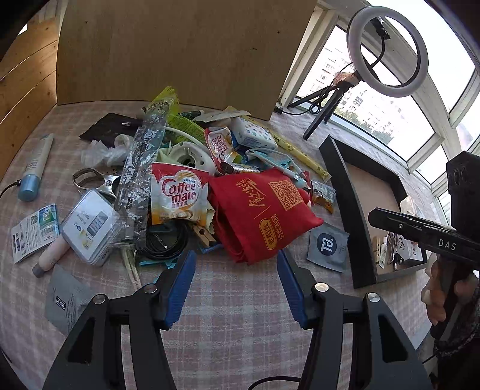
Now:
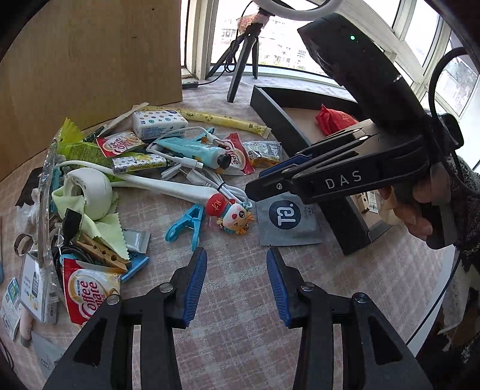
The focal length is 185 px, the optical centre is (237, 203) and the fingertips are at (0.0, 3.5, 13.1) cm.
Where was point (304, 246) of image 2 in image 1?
[332, 271]
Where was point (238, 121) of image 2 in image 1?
[310, 160]
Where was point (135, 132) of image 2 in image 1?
[235, 134]
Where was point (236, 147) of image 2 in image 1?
[307, 182]
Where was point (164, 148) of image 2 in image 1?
[258, 159]
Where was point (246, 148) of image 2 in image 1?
[313, 186]
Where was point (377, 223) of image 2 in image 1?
[383, 273]
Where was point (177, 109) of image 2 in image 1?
[267, 129]
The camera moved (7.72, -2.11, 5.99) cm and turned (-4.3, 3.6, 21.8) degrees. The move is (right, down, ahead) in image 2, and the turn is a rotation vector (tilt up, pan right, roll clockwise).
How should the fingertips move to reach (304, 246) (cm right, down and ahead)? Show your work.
Match in image 1: (332, 271)
Lens distortion: too large to triangulate
Depth ~ 19.4 cm
Right of the camera ~ 7.5 cm
Down from the camera ~ 4.9 cm
Offset = (right, down, depth) - fingertips = (7.5, 4.9, 19.4) - (0.0, 3.5, 13.1) = (7.5, 1.4, 6.3) cm
Would closing now pinch that exact spot? no
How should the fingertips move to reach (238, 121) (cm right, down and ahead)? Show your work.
Match in image 1: (310, 160)
Lens distortion: too large to triangulate
Depth ~ 27.7 cm
Right of the camera ~ 0.2 cm
Down from the camera ~ -13.1 cm
Offset = (right, down, depth) - fingertips = (0.2, -13.1, 27.7) - (0.0, 3.5, 13.1) = (0.2, -16.6, 14.6) cm
Would closing now pinch that exact spot? no
